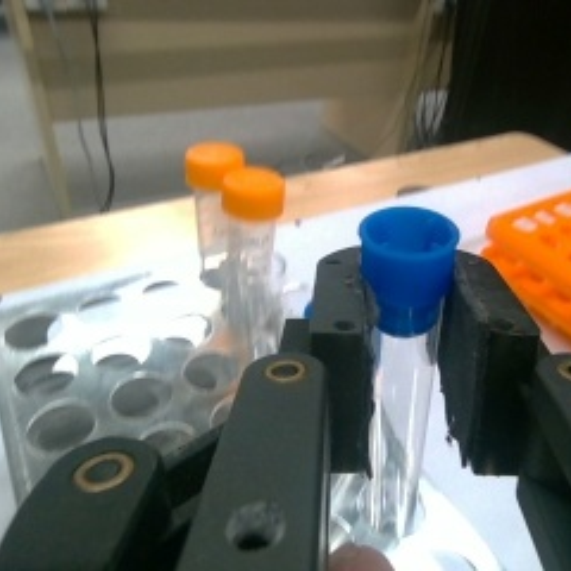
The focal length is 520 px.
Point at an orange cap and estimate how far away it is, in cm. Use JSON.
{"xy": [215, 158], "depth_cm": 18.1}
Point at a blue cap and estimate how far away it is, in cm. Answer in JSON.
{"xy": [408, 234], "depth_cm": 11.3}
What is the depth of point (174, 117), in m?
2.27
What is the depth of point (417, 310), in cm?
9.9
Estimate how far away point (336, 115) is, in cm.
223.0
